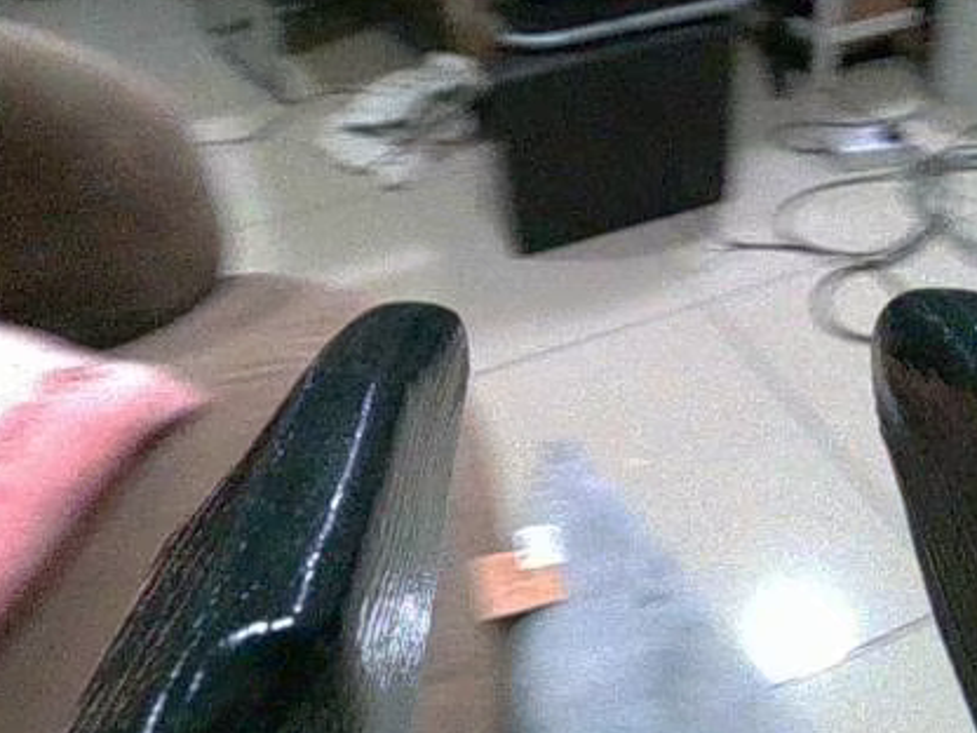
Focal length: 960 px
Which side of centre would the soft grey plush pillow near (642, 710) appear on in a copy of this photo wrongly mirrored left-to-right twice, right or left?
=> right
Would the soft grey plush pillow near (642, 710) be on the right or left hand side of a person looking over the camera's shoulder?
=> right
